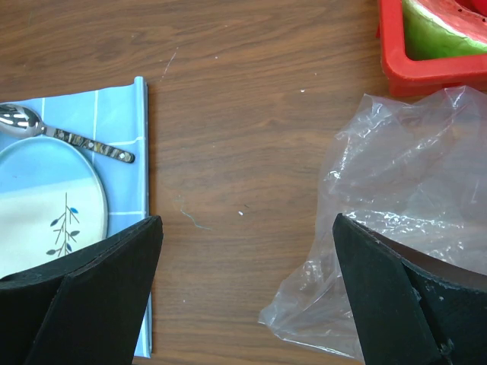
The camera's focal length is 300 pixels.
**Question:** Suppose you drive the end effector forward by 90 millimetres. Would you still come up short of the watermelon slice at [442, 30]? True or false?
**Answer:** true

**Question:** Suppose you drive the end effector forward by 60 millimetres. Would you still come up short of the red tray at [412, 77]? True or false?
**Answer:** true

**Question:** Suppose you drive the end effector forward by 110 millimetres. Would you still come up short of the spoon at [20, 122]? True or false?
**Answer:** true

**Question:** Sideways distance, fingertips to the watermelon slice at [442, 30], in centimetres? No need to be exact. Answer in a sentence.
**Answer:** Measured left/right from the fingertips, the watermelon slice at [442, 30] sits 15 centimetres to the right.

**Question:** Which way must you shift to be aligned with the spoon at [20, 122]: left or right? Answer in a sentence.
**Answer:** For alignment with the spoon at [20, 122], the direction of travel is left.

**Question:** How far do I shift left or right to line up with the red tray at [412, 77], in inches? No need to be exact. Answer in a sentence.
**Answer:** The lateral offset of the red tray at [412, 77] from the gripper fingertips is 4 inches to the right.

